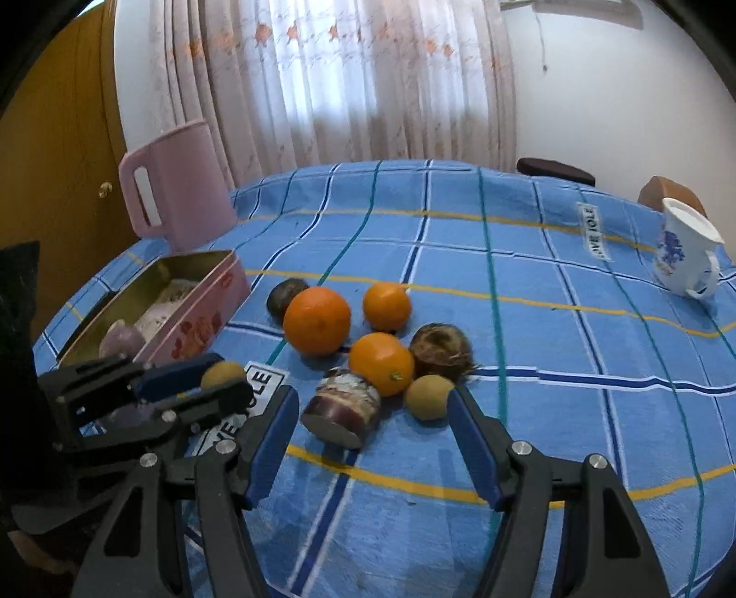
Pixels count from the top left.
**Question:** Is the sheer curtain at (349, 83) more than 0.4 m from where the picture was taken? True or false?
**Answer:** True

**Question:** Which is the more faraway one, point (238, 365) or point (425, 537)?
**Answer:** Point (238, 365)

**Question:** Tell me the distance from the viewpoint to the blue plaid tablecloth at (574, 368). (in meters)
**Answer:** Approximately 0.150 m

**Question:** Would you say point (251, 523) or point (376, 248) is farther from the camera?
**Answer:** Point (376, 248)

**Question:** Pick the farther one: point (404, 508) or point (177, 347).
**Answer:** Point (177, 347)

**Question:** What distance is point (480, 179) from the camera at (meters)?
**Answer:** Approximately 0.328 m

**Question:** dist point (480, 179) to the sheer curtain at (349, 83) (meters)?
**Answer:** Approximately 1.106 m

